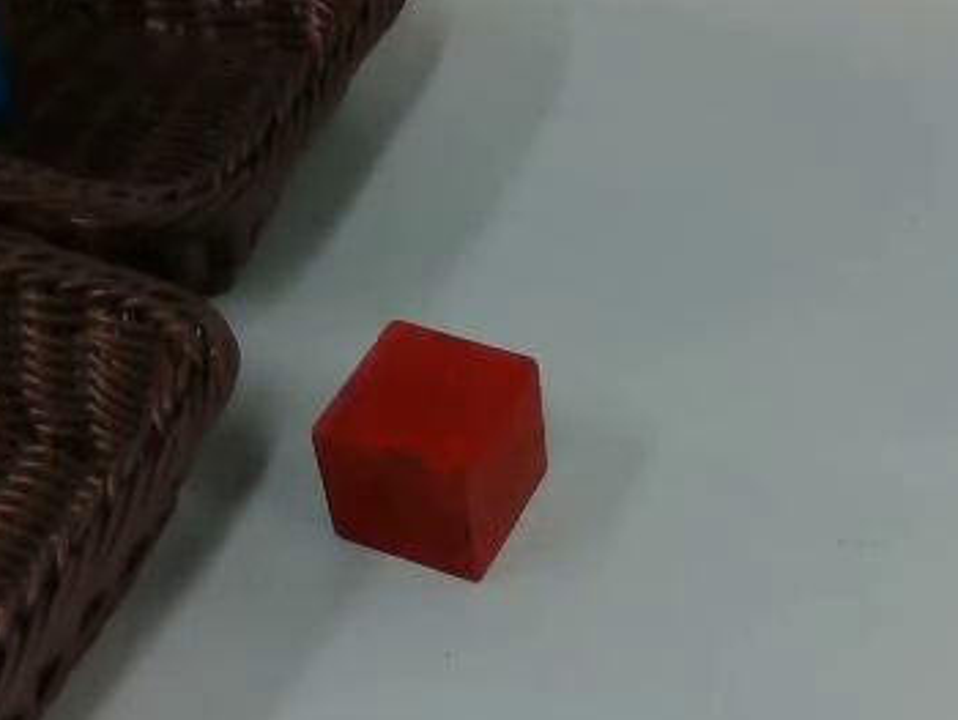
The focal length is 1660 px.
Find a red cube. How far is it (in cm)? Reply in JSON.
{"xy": [433, 447], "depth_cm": 45.8}
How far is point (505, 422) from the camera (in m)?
0.47
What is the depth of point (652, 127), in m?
0.62
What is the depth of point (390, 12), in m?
0.58
